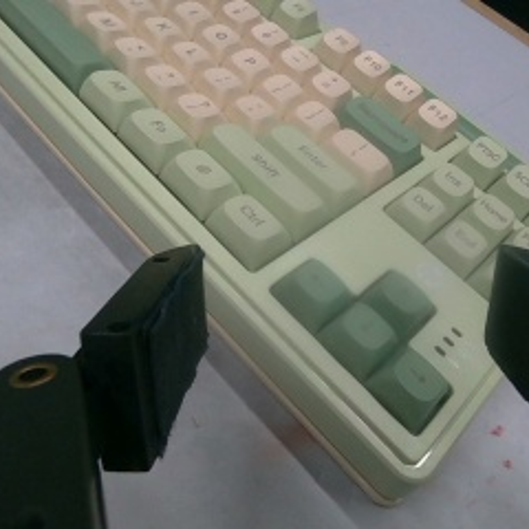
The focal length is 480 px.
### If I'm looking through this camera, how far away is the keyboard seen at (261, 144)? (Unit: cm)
About 17.4 cm.

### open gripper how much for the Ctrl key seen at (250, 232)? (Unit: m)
About 0.023 m.

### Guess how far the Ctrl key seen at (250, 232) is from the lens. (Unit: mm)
About 143 mm.

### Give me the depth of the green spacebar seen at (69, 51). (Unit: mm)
About 170 mm.

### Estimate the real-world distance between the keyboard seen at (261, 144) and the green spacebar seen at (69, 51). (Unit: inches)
About 3.0 in.

